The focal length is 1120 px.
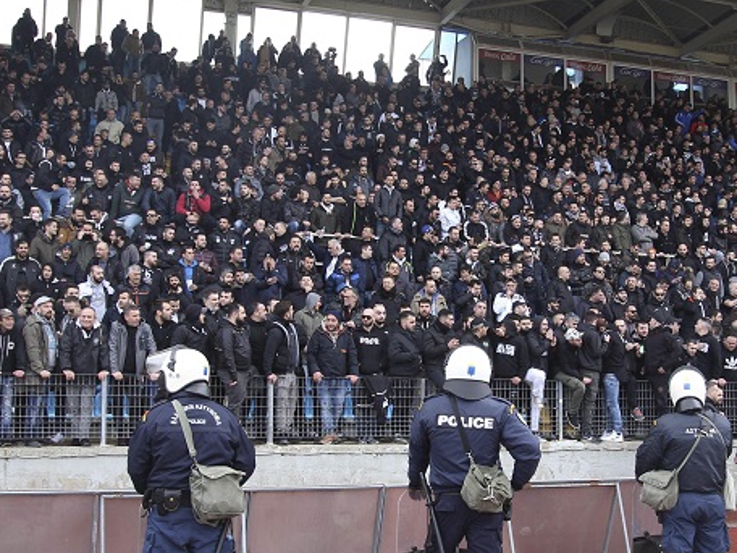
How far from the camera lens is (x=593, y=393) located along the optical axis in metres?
15.2

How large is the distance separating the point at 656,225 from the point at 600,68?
36.8 feet

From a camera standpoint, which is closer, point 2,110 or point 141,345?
point 141,345

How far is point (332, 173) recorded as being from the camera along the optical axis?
61.1 ft

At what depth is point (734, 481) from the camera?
15.7 metres

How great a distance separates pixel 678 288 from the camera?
17.4 meters

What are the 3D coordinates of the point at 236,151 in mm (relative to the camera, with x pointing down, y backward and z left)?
(-2140, -19676, 2237)

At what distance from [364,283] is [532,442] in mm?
8689

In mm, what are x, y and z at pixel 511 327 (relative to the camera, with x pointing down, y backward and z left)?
(676, -14732, -1901)

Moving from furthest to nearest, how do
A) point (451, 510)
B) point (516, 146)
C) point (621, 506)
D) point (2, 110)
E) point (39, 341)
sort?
point (516, 146) → point (2, 110) → point (39, 341) → point (621, 506) → point (451, 510)

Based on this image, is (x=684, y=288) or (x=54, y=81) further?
(x=54, y=81)

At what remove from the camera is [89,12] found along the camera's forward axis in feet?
92.0

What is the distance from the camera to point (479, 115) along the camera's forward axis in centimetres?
2412

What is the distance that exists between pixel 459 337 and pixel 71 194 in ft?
20.3

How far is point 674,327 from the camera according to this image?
50.5ft

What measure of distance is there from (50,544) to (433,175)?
13.1 meters

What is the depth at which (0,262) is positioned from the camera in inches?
573

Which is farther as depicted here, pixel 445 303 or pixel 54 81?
pixel 54 81

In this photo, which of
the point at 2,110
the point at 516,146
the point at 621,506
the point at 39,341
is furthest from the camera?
the point at 516,146

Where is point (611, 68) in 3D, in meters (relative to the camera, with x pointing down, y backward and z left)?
(-5.82, -31.25, -6.84)

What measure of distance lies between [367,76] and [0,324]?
18.4 metres

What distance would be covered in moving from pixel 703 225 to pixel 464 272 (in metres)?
6.62

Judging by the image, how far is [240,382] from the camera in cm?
1336
